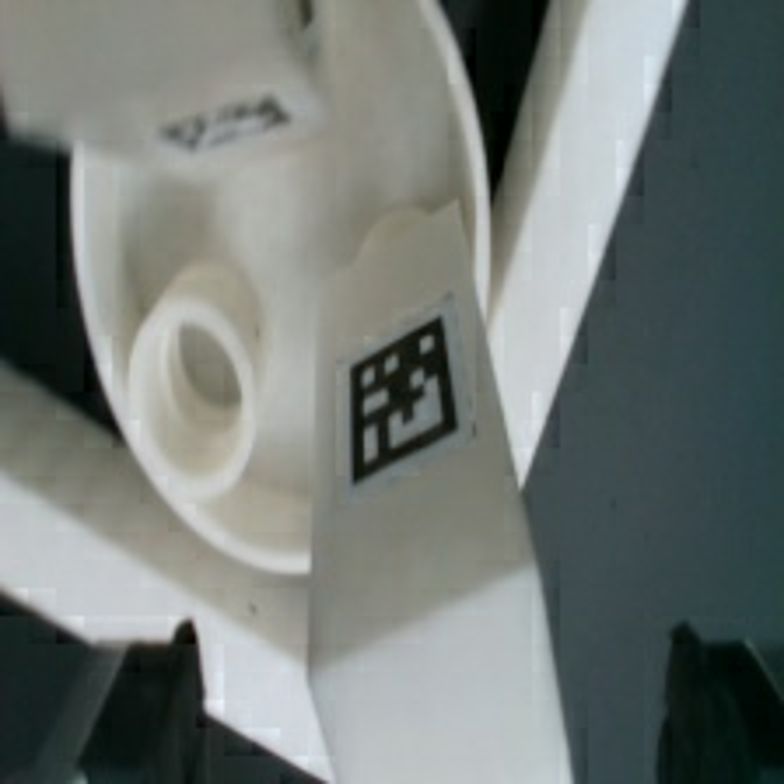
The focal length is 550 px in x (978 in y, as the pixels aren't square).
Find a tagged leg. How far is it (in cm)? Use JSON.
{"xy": [421, 526], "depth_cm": 9.0}
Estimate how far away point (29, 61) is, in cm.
6.9
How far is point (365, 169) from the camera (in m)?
0.153
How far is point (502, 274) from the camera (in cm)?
14.2
